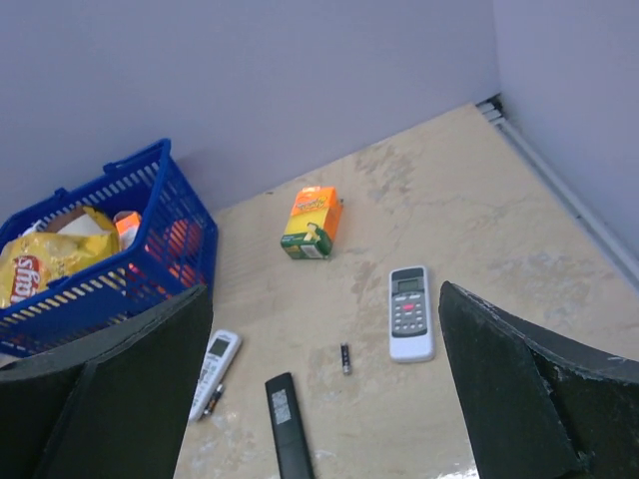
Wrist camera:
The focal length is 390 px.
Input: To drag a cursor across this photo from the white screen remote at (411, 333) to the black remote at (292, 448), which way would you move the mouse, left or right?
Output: left
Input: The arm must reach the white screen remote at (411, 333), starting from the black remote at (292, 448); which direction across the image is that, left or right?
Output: right
